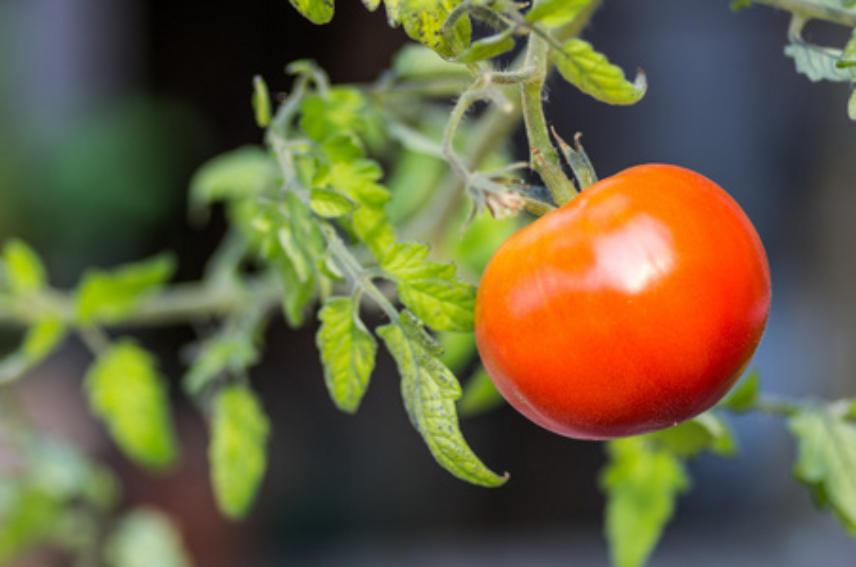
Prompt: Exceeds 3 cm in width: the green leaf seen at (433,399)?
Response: No.

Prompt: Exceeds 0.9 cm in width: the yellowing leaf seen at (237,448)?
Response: Yes.

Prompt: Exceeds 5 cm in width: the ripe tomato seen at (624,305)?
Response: Yes.

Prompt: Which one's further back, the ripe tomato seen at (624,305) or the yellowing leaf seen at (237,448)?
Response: The yellowing leaf.

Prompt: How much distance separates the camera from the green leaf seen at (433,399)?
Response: 36.7 cm.

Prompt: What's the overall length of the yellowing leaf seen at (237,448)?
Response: 4.4 cm.

